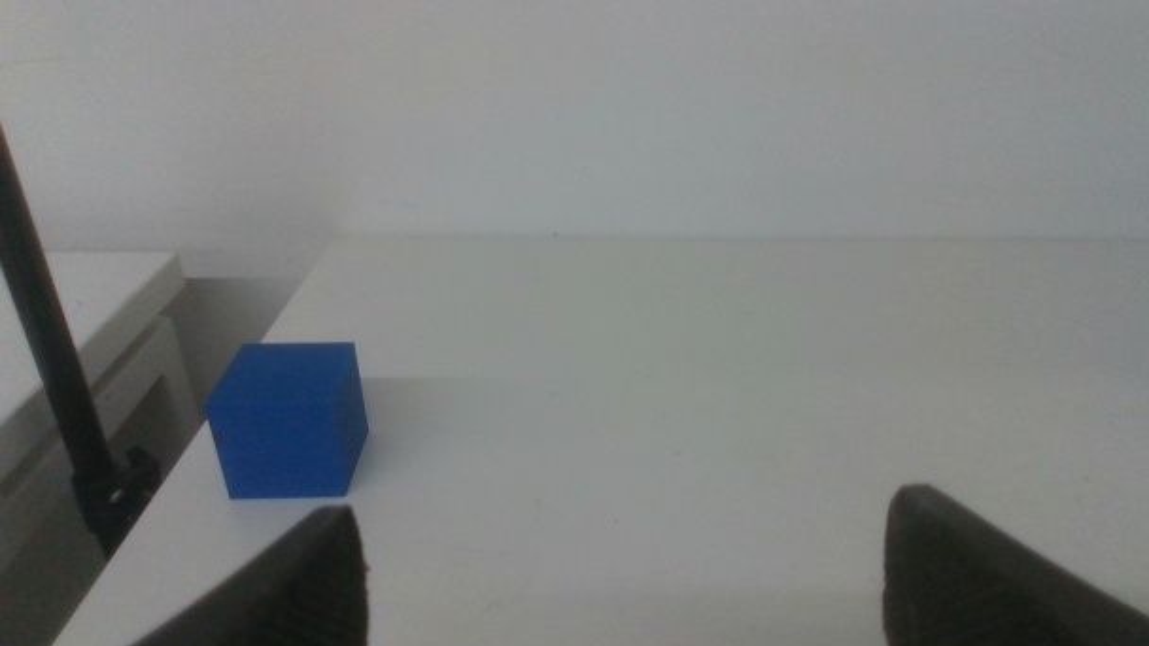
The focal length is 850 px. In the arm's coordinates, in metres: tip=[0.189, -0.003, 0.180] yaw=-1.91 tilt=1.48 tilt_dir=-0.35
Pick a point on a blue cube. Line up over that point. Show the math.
Blue cube: at (286, 420)
Where the gripper would land: below the picture
Gap right in the picture ≈ -0.137 m
Gap up in the picture ≈ 0.220 m
Picture right, in the arm's axes = (cos(yaw), sin(yaw)) = (cos(-1.91), sin(-1.91)) = (-0.333, -0.943)
Picture up, in the arm's axes = (-sin(yaw), cos(yaw)) = (0.943, -0.333)
Move = gap right * picture right + gap up * picture up = -0.137 * (-0.333, -0.943) + 0.220 * (0.943, -0.333) = (0.253, 0.056) m
New position = tip + move = (0.189, -0.003) + (0.253, 0.056) = (0.442, 0.053) m
Distance to move = sqrt(0.253^2 + 0.056^2) = 0.259 m
Lined up before the move (within 0.02 m)? 0.259 >= 0.02, so no
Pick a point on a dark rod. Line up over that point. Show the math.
Dark rod: at (55, 359)
Where the gripper would land: below the picture
Gap right in the picture ≈ -0.283 m
Gap up in the picture ≈ 0.303 m
Picture right, in the arm's axes = (cos(yaw), sin(yaw)) = (cos(-1.91), sin(-1.91)) = (-0.333, -0.943)
Picture up, in the arm's axes = (-sin(yaw), cos(yaw)) = (0.943, -0.333)
Move = gap right * picture right + gap up * picture up = -0.283 * (-0.333, -0.943) + 0.303 * (0.943, -0.333) = (0.380, 0.166) m
New position = tip + move = (0.189, -0.003) + (0.380, 0.166) = (0.569, 0.163) m
Distance to move = sqrt(0.380^2 + 0.166^2) = 0.415 m
Lined up before the move (within 0.02 m)? 0.415 >= 0.02, so no
